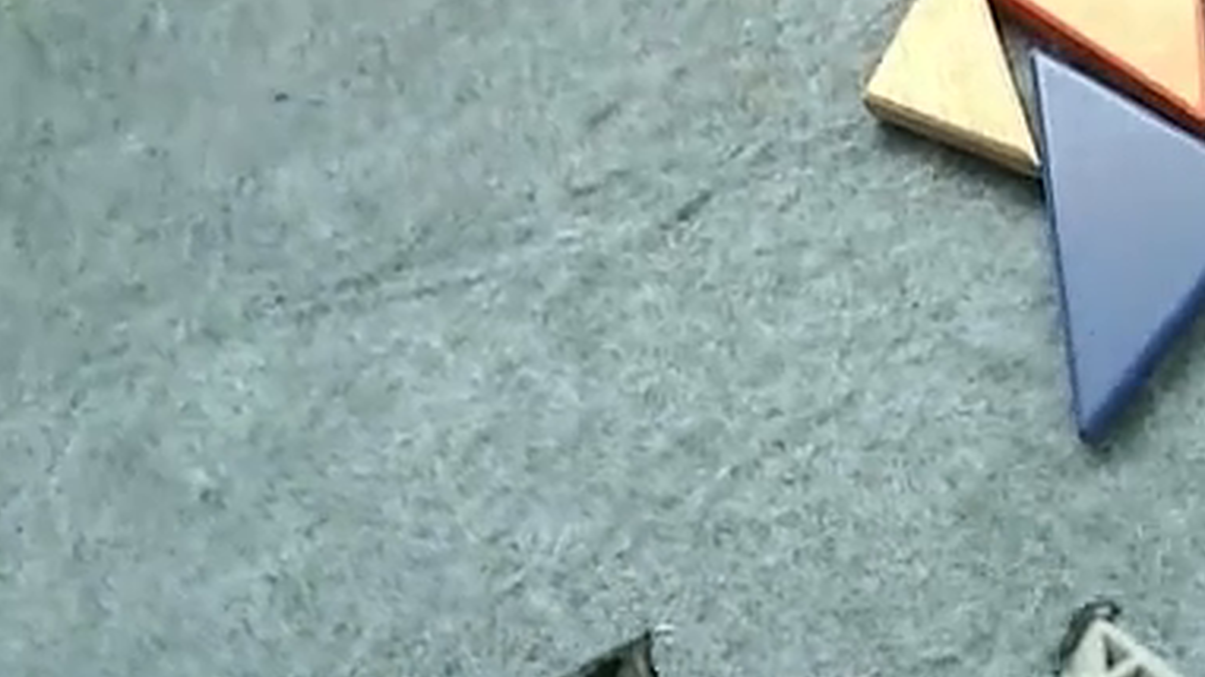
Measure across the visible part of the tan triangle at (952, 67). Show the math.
Real size ≈ 2.3 cm
Opposite edges: (864, 97), (1002, 51)
Apparent size = √((1002 - 864)² + (97 - 51)²) = 145 px
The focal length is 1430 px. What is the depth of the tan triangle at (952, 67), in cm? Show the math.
Distance = focal length × real size / apparent size = 1430 × 2.3 / 145 = 22.7 cm
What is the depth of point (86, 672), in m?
0.283
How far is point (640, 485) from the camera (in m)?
0.249
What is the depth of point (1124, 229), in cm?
22.0
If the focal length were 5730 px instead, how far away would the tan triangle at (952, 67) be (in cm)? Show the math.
Distance = focal length × real size / apparent size = 5730 × 2.3 / 145 = 90.9 cm
